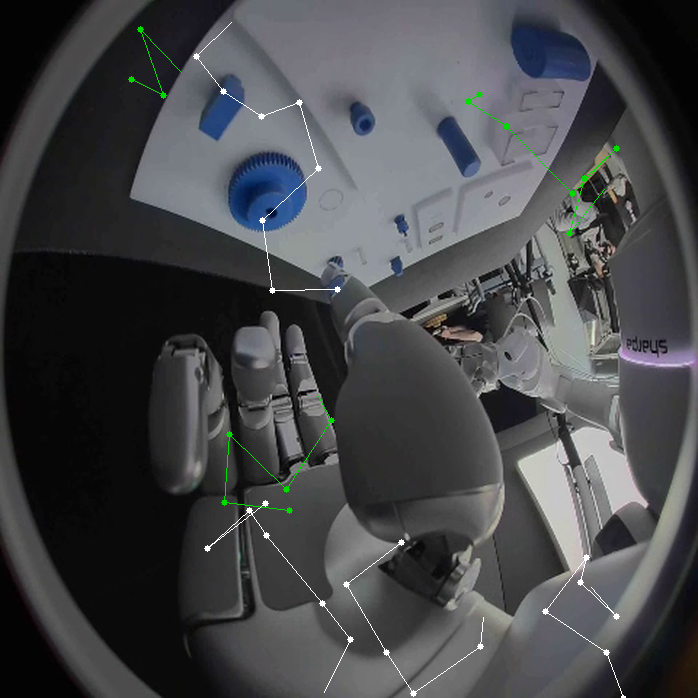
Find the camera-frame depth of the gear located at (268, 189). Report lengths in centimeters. 11.2 centimetres
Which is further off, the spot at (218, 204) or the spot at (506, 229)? the spot at (506, 229)
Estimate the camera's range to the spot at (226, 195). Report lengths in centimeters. 11.4 centimetres
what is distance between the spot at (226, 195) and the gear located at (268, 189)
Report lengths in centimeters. 3.6 centimetres
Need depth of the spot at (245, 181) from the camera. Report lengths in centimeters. 10.3 centimetres
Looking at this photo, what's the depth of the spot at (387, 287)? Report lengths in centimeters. 45.4 centimetres
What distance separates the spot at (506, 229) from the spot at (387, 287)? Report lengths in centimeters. 31.5 centimetres
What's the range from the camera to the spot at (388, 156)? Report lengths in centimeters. 11.9 centimetres
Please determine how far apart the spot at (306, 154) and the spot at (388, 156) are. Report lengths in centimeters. 6.2 centimetres
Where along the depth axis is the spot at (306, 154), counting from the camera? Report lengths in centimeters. 11.4 centimetres
